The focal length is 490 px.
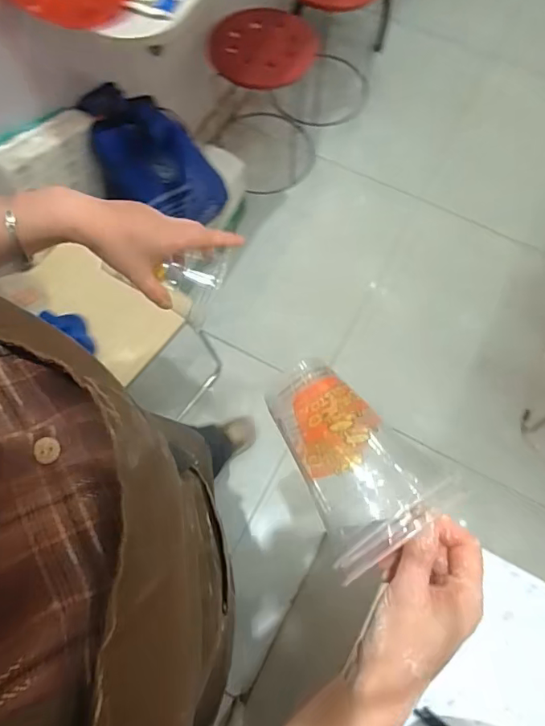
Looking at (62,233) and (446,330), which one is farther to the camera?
(446,330)

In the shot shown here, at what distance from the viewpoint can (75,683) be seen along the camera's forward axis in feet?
0.572

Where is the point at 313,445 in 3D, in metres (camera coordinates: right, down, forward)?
(0.029, 0.057, 0.340)

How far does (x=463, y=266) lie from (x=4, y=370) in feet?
5.435

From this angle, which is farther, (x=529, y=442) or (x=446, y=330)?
(x=446, y=330)

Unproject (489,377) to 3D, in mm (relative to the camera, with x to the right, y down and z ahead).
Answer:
(672, 45, 1528)

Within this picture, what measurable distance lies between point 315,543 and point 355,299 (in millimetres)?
822

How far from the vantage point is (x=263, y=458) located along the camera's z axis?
1366 millimetres

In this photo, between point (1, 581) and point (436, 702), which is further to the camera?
point (436, 702)

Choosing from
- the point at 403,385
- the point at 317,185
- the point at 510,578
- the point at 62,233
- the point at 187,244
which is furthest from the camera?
the point at 317,185

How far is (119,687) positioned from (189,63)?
175.3cm

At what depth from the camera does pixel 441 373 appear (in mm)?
1567

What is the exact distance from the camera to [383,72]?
79.86 inches

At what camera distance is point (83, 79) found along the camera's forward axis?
109.8 centimetres

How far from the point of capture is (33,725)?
0.504ft

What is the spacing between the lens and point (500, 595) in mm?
514

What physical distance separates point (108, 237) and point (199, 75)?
151.6 cm

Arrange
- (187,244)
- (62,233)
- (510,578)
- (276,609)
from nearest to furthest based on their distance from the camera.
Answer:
(62,233), (187,244), (510,578), (276,609)

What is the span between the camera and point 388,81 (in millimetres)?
2012

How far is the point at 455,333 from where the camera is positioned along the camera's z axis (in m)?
1.612

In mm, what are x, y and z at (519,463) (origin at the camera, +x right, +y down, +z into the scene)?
(692, 282, 1384)

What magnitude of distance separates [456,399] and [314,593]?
2.355 ft

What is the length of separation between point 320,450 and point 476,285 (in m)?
1.488
